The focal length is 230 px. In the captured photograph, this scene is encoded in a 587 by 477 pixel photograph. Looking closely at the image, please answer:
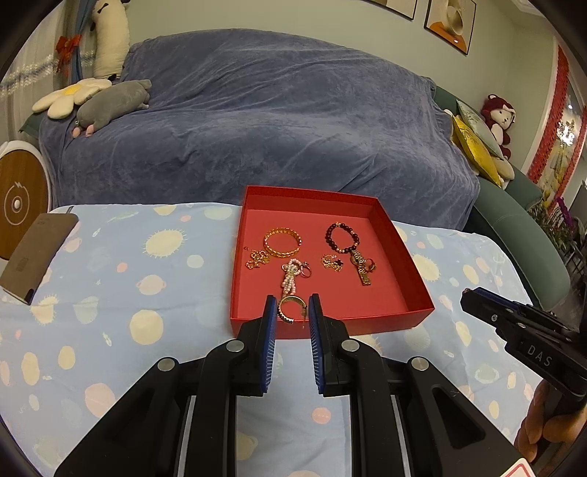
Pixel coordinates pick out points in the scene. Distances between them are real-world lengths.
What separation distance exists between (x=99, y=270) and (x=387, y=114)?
1.379 meters

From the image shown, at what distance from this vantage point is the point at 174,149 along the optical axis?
67.8 centimetres

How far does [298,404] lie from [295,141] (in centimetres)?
77.4

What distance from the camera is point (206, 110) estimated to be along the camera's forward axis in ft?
2.827

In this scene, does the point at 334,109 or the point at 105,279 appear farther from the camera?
the point at 334,109

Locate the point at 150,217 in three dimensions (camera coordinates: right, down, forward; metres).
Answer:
(-0.253, -0.052, 0.339)

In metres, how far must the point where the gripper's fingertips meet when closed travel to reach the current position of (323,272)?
0.200

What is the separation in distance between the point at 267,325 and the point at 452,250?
19.86 inches

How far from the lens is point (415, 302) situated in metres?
0.279

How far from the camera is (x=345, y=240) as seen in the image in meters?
0.382

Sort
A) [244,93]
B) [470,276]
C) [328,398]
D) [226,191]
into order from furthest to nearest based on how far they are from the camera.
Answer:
[244,93] > [226,191] > [470,276] > [328,398]

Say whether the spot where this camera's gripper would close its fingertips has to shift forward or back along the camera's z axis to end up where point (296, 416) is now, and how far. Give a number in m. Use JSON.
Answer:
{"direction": "forward", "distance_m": 0.052}

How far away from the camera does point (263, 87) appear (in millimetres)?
907

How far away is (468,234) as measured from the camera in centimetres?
49.6

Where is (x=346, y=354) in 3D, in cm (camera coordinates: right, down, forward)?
(1.8, 3.7, 7.1)

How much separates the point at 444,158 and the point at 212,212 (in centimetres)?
117.8

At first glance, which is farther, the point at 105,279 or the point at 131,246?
the point at 131,246

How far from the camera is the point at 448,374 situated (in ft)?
0.742

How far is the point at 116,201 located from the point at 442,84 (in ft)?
7.285

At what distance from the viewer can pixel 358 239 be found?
37.9 cm

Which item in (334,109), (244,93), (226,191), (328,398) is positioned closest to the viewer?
(328,398)

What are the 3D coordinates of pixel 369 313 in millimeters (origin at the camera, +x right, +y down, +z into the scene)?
(101, 89, 286)

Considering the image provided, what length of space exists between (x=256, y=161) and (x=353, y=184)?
37.5 centimetres

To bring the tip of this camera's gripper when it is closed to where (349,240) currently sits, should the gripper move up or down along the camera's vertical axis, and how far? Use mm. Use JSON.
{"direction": "up", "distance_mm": 46}

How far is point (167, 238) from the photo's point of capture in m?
0.317

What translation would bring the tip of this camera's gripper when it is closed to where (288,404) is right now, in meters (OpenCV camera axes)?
(-0.006, 0.125, 0.061)

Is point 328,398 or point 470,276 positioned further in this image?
point 470,276
